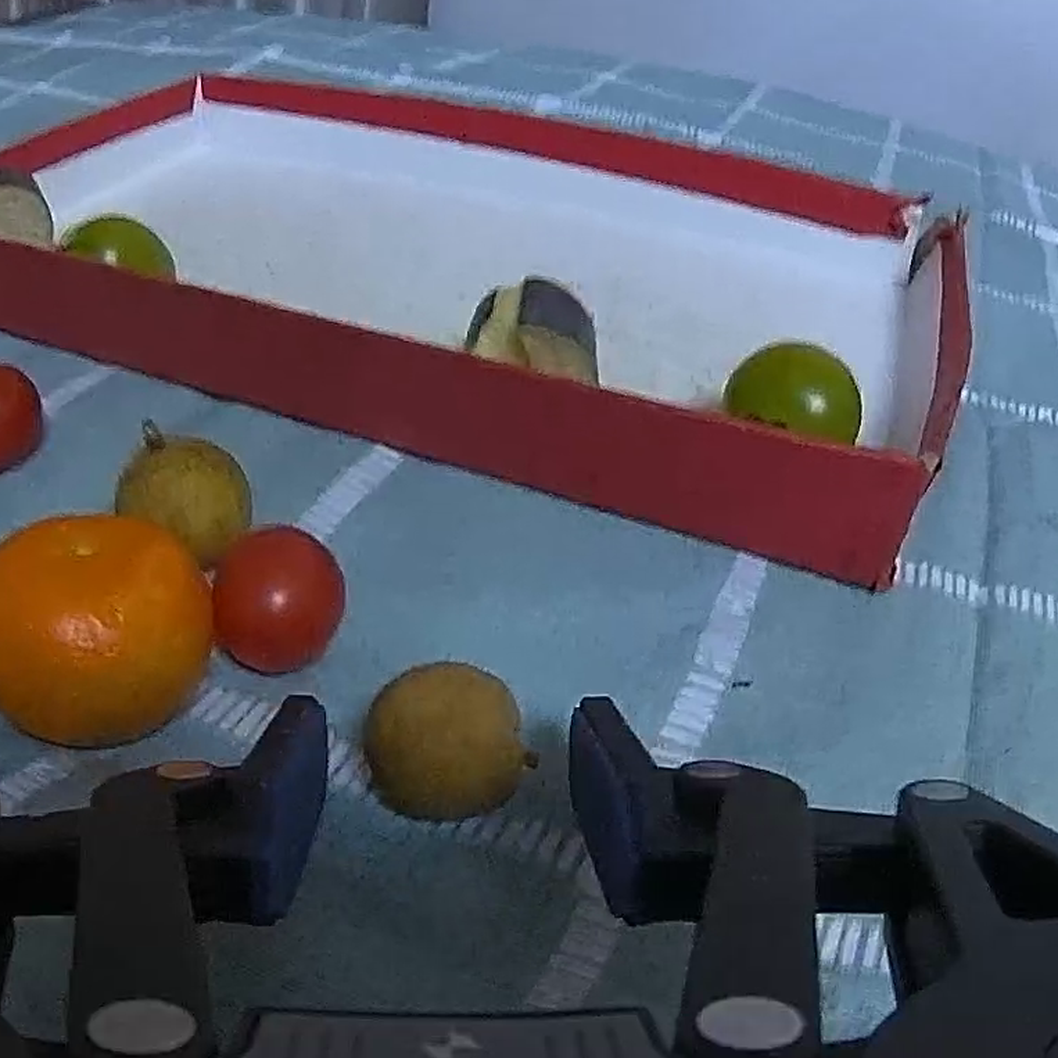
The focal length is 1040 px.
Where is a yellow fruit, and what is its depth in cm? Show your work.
Position in the image: (440, 741)
Edges: (368, 767), (520, 717)
Size in pixels = √((520 − 368)² + (767 − 717)²) = 160 px
Real size ≈ 2.6 cm
Depth = focal length × real size ÷ size in pixels = 1040 × 2.6 ÷ 160 = 16.9 cm
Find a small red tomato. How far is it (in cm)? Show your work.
Position in the image: (278, 585)
Edges: (279, 526), (279, 674)
Size in pixels = 674 − 526 = 148 px
Real size ≈ 2.7 cm
Depth = focal length × real size ÷ size in pixels = 1040 × 2.7 ÷ 148 = 19.0 cm
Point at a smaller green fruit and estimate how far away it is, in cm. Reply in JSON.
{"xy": [115, 240], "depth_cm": 27.9}
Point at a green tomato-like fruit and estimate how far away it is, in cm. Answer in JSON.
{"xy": [793, 384], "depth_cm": 23.7}
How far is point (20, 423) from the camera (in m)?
0.24
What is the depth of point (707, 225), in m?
0.37
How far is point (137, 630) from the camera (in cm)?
16.3
